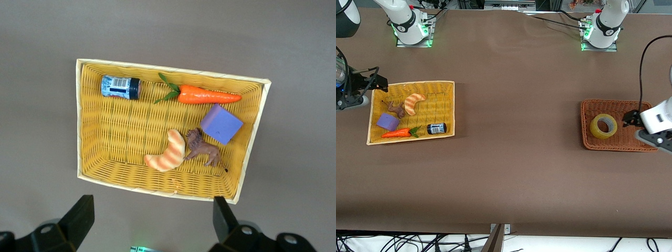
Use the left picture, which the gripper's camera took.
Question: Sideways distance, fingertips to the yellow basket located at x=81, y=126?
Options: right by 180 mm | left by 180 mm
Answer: left by 180 mm

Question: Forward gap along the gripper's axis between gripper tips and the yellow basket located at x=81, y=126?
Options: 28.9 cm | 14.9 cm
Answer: 28.9 cm

